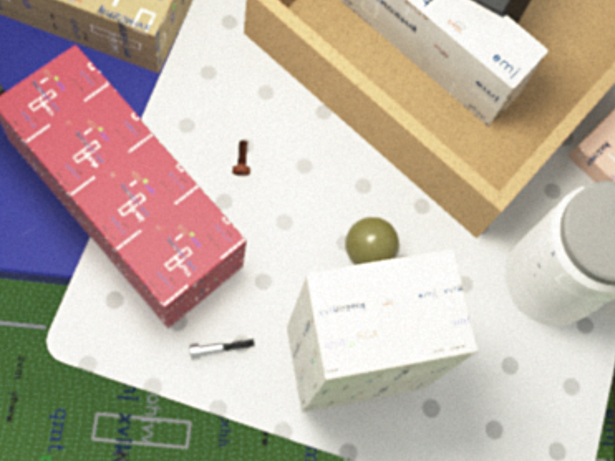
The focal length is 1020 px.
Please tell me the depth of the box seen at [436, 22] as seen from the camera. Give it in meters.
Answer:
0.768
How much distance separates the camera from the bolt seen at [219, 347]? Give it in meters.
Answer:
0.774
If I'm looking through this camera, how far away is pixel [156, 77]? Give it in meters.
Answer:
0.841
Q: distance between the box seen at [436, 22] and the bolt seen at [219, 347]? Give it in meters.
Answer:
0.294
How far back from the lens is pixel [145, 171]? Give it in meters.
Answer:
0.736
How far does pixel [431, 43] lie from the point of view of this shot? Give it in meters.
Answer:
0.804
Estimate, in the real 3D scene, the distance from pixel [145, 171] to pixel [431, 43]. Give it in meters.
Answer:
0.249
